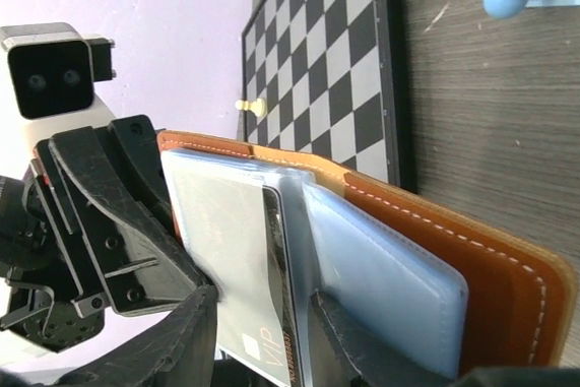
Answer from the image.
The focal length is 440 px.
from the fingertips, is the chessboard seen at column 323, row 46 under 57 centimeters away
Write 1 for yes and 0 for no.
1
